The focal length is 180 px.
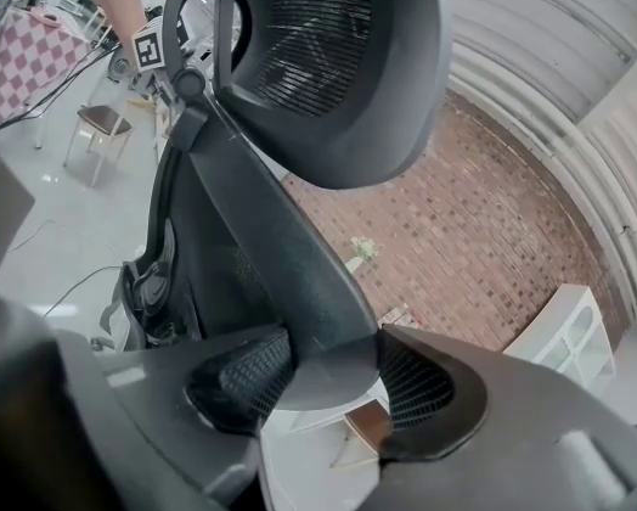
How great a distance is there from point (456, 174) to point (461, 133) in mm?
385

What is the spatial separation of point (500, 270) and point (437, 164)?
0.884 metres

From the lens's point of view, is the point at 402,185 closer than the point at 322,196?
Yes

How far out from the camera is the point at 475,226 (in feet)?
3.218

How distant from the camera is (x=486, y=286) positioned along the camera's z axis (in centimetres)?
94.6

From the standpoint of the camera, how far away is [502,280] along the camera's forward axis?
899 mm

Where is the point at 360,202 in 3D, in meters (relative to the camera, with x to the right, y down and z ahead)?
(0.310, -0.394, 1.303)

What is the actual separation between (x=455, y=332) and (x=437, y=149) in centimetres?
134.8

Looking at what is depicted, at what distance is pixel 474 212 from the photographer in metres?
0.983

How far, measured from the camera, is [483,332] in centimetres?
94.1

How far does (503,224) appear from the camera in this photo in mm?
894

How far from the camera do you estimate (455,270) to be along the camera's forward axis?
104.0 cm

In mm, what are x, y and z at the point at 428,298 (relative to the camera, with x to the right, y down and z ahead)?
(735, 306, 1107)

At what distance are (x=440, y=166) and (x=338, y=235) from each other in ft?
3.060

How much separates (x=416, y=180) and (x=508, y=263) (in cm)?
89.2

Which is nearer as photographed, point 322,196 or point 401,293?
point 401,293

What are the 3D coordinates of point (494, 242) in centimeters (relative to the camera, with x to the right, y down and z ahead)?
(118.6, -6.1, 92.7)

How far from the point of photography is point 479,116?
913mm

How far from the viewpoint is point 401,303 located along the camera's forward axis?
3.856 feet

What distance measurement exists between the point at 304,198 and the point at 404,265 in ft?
3.097
